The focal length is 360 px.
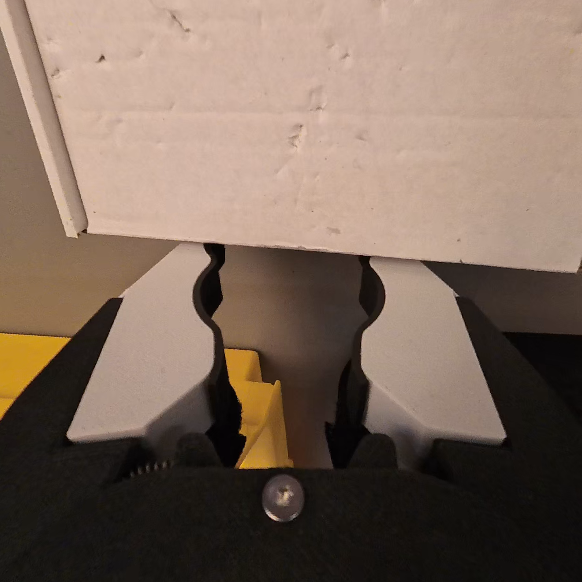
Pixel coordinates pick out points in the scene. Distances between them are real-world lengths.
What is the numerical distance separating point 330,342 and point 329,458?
0.098 metres

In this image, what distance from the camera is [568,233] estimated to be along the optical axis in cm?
8.6

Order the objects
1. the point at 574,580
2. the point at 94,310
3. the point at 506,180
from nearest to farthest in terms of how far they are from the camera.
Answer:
the point at 574,580
the point at 506,180
the point at 94,310

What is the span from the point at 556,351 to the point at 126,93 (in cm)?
19.2

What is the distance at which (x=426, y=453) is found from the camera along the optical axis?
0.219 ft

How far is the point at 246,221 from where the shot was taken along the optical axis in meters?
0.101

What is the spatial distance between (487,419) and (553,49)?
0.074 metres

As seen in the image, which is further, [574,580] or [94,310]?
[94,310]

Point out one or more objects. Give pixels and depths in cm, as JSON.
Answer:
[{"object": "closed white mailer box", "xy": [329, 34], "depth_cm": 7.1}]

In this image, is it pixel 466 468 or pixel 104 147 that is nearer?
pixel 466 468

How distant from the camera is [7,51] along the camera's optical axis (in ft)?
0.450

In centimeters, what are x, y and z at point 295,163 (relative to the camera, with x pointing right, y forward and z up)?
(0.1, 8.9, 3.3)

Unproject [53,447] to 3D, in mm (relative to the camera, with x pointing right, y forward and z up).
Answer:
(-40, 64, -26)

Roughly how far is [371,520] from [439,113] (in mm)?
79

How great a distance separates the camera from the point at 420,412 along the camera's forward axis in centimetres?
6.7

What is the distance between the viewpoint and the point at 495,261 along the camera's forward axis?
0.309 feet

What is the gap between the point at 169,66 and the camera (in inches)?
3.17

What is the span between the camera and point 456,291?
0.532 ft
